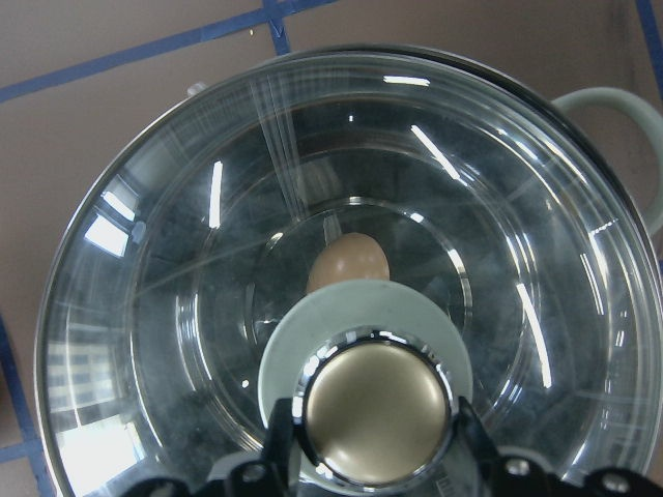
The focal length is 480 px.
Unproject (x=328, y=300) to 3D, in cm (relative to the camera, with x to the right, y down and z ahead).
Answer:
(-0.3, 1.9, 16.0)

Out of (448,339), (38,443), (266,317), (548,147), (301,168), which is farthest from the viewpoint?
(38,443)

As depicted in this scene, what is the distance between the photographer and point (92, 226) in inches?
7.48

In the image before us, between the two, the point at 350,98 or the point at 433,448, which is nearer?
the point at 433,448

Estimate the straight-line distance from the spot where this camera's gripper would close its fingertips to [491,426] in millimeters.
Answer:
111

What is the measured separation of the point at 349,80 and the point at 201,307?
139 mm

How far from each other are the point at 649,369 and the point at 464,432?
0.102 meters

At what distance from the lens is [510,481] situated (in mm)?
106

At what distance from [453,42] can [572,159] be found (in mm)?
166

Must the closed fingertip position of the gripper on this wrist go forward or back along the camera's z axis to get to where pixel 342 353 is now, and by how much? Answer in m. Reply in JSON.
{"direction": "back", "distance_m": 0.020}

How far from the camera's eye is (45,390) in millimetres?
182

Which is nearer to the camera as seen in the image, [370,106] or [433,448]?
[433,448]

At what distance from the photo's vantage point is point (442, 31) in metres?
0.319

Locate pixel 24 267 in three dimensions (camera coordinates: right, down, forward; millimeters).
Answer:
(-215, 15, 327)

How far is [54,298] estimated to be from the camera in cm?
18.4

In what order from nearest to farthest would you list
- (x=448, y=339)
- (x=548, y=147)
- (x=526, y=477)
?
(x=526, y=477)
(x=448, y=339)
(x=548, y=147)

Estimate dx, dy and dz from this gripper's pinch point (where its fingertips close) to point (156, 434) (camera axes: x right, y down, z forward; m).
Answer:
(-0.092, 0.024, 0.054)

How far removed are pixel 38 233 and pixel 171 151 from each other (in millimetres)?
189

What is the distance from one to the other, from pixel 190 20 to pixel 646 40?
1.005ft

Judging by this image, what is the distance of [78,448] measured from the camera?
18.7 cm

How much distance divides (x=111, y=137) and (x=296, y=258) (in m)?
0.158

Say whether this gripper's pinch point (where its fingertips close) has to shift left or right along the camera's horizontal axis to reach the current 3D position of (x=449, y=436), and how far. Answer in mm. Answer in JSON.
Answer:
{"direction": "right", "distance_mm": 21}

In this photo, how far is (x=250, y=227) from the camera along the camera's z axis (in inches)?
10.15

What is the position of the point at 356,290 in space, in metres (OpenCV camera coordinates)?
(0.006, 0.015, 0.161)

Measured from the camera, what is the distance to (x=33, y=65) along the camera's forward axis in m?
0.323

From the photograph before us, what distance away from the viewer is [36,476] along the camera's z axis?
0.330 meters
